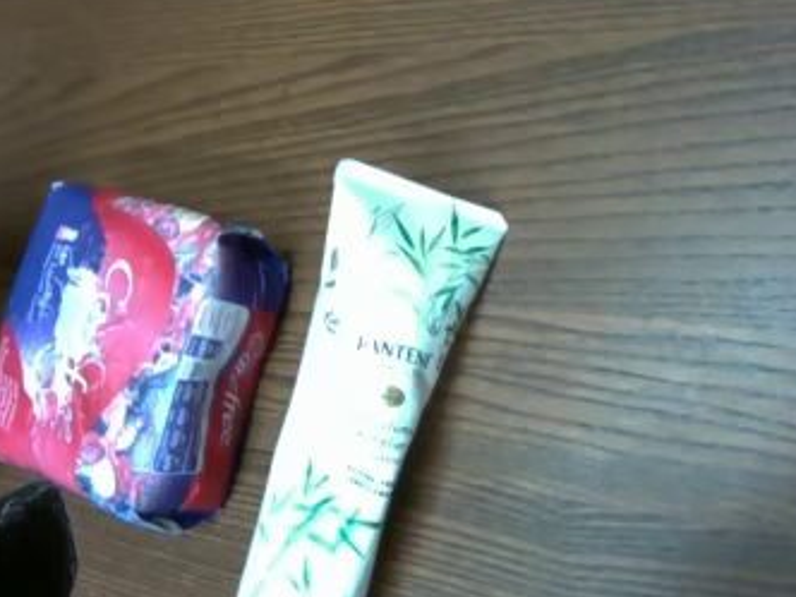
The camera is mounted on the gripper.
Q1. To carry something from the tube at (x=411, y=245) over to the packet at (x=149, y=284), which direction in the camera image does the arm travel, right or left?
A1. left

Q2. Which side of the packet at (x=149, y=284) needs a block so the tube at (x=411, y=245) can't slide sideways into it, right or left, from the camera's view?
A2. right

